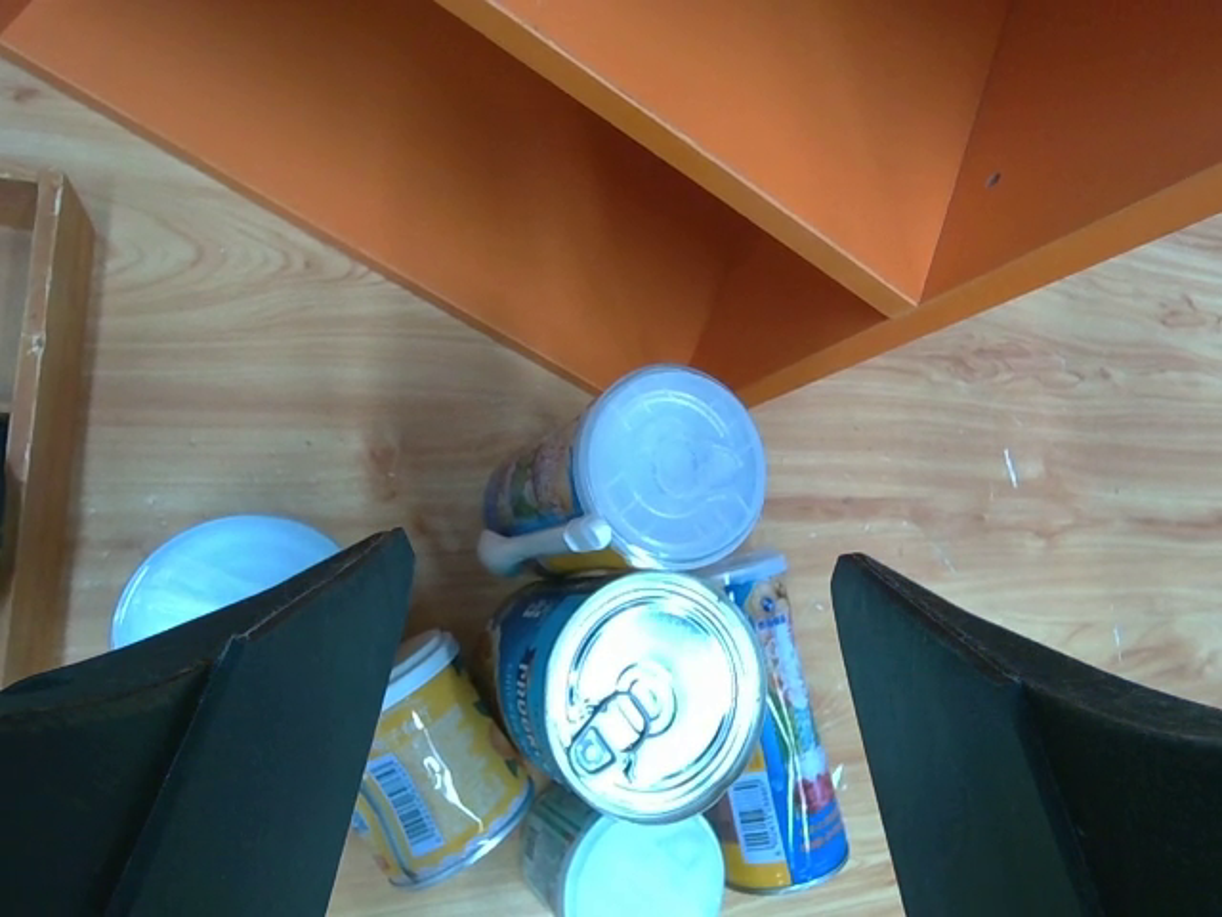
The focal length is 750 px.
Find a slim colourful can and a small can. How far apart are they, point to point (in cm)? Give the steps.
Slim colourful can: pixel (652, 482), depth ≈ 23.1 cm
Small can: pixel (625, 677), depth ≈ 25.5 cm
Difference in the image plane ≈ 6.8 cm
Depth difference = 25.5 - 23.1 = 2.4 cm
Straight-line distance = sqrt(difference in the image plane^2 + depth difference^2) = sqrt(6.8^2 + 2.4^2) = 7.2 cm
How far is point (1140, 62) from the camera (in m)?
0.192
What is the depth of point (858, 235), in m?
0.220
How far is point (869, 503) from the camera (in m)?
0.445
